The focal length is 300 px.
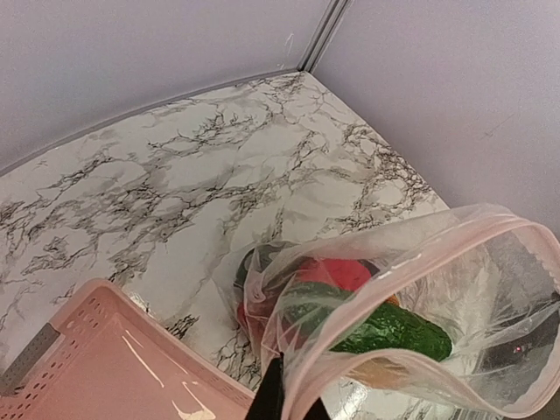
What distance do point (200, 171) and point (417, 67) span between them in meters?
0.504

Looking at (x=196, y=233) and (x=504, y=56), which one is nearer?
(x=196, y=233)

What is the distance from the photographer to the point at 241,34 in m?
0.485

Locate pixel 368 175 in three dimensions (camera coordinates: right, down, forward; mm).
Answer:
(160, -78, 549)

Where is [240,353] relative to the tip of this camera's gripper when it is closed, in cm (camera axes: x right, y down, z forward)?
(-5.1, 9.8, 20.8)

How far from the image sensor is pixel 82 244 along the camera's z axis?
29.3 centimetres

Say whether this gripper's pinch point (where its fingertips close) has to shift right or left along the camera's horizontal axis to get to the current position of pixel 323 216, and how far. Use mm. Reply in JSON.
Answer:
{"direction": "right", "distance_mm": 57}

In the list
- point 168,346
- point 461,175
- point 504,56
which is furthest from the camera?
point 461,175

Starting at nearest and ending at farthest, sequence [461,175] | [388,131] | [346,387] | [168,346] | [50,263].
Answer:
[168,346], [50,263], [346,387], [461,175], [388,131]

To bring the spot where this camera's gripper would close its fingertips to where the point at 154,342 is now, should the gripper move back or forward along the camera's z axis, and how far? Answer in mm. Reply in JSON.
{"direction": "forward", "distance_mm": 174}

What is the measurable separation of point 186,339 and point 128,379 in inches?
3.12

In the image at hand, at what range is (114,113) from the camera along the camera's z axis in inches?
16.22

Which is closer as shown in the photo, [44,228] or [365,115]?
[44,228]

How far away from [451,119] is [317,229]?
40.8 cm

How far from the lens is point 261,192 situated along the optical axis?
1.412 feet

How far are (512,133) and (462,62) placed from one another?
0.587 ft

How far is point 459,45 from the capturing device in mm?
460

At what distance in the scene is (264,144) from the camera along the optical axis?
1.600 feet

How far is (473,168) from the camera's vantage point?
0.565 meters

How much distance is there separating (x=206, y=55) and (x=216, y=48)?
2.3 centimetres

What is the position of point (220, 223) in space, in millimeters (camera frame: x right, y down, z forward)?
(-85, 10, 379)

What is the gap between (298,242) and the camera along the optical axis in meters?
0.406

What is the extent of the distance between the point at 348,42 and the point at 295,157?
0.366 metres

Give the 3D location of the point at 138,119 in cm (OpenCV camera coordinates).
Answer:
(-23.6, -15.5, 41.9)

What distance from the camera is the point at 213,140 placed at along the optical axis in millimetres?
452

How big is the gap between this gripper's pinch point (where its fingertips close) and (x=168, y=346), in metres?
0.189

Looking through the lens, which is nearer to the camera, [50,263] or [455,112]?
[50,263]
